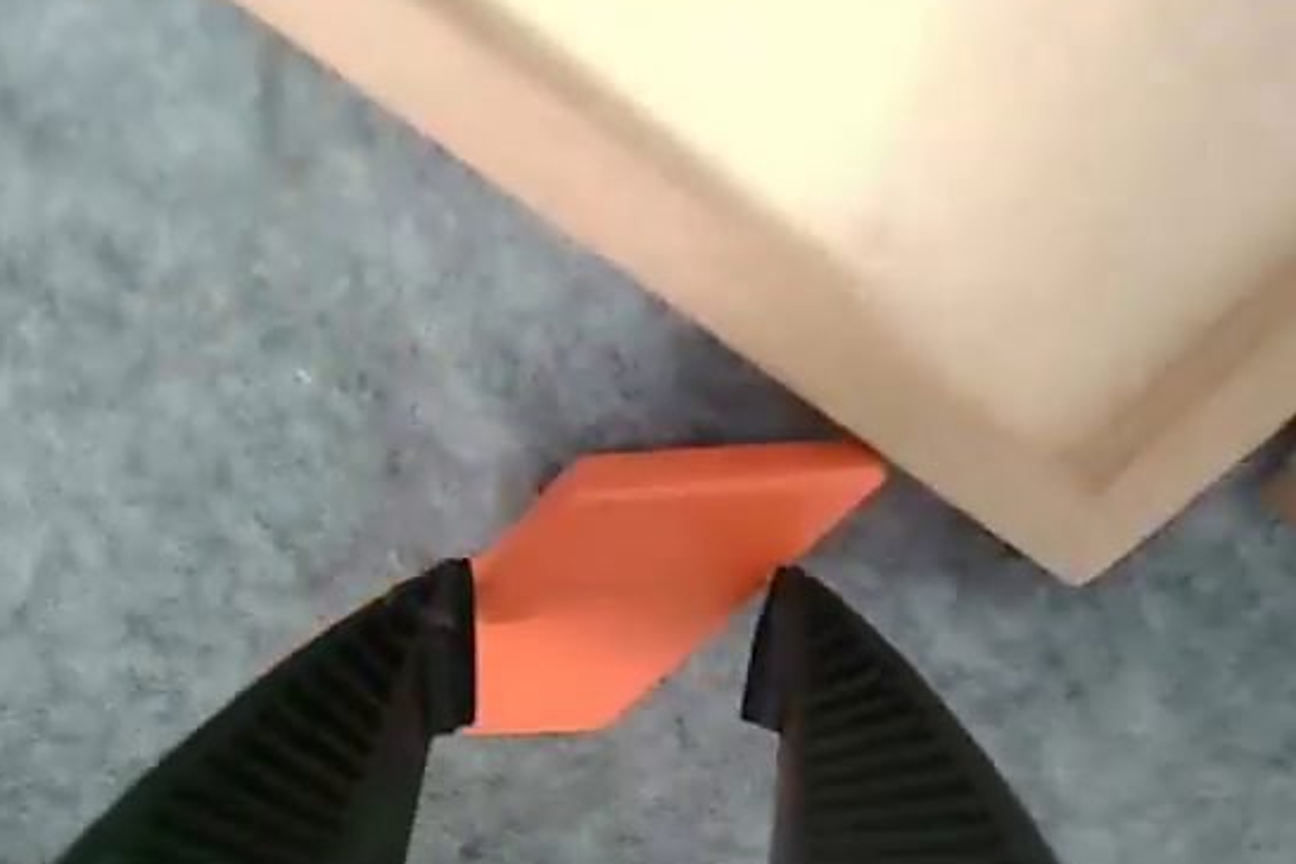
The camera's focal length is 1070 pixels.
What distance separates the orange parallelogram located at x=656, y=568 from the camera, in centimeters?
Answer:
approximately 12.1 centimeters
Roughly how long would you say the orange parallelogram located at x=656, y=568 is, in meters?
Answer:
approximately 0.048 meters
